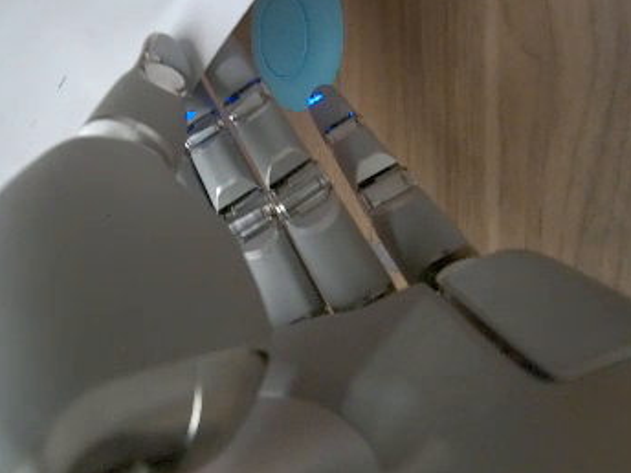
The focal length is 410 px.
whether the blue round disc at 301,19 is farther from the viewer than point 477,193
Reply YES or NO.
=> YES.
